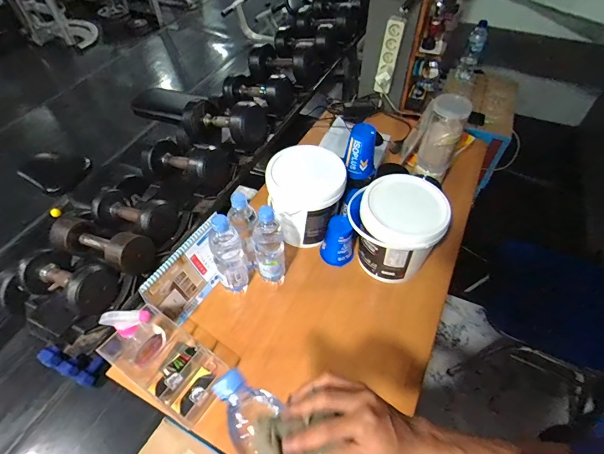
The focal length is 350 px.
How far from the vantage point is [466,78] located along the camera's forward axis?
5.841 ft

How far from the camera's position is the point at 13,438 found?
1.424 meters

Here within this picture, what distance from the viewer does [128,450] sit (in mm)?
1422

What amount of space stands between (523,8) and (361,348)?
196.1 centimetres

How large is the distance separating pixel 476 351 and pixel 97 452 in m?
1.699

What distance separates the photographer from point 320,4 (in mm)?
2140

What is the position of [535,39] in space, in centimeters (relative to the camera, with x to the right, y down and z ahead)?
(130.4, -104.7, 193.8)

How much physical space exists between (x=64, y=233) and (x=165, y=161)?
0.337 meters

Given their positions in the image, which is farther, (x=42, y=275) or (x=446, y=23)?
(x=446, y=23)

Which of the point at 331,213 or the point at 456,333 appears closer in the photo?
the point at 331,213

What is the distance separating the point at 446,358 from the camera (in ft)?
5.247

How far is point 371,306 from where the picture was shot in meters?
0.944

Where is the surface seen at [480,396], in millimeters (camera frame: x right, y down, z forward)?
(772, 731, 1499)

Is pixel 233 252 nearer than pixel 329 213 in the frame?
Yes

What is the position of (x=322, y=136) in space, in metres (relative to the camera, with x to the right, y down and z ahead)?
(0.079, -0.352, 1.349)

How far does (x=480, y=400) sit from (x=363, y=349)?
1090 mm

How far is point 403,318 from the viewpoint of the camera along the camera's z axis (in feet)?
3.040

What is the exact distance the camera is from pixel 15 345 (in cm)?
179.2

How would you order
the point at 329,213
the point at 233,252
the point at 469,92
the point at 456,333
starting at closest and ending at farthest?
the point at 233,252
the point at 329,213
the point at 456,333
the point at 469,92

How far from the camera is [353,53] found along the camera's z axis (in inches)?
92.61

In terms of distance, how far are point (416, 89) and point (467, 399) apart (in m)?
1.369

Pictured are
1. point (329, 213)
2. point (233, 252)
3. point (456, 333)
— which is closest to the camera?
point (233, 252)

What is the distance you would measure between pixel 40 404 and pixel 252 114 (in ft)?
5.061
